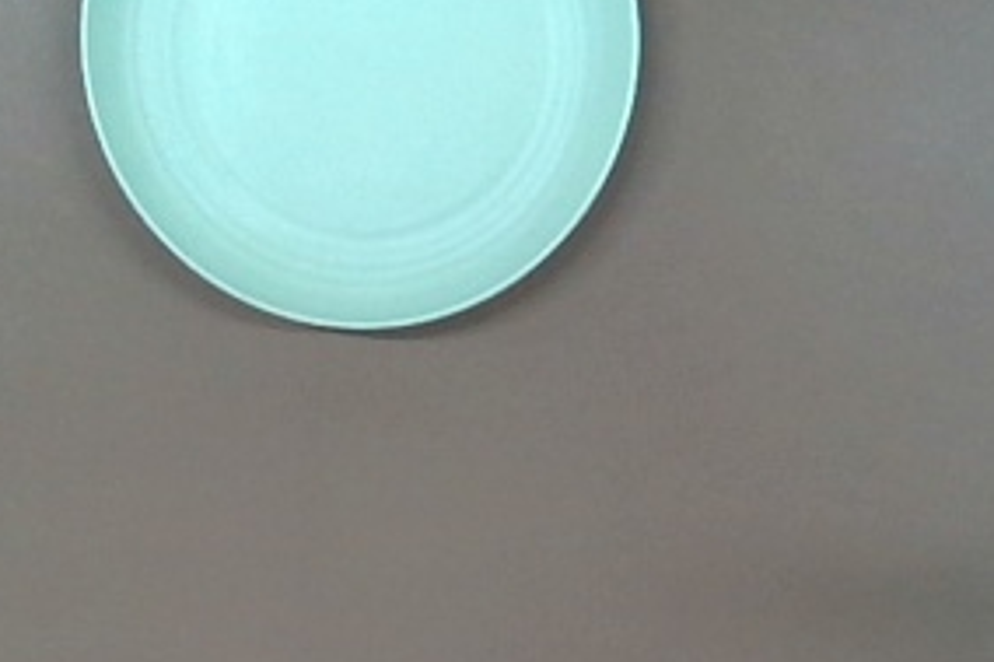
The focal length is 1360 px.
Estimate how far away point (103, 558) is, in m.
0.621
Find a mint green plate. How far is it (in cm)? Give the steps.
Position in the image: (365, 15)
Endpoints: (82, 38), (638, 38)
Apparent size = 638 - 82 = 556 px
True size ~ 22.5 cm
Depth = focal length * true size / apparent size = 1360 * 22.5 / 556 = 55.0 cm
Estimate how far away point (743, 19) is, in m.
0.562
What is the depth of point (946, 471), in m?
0.599
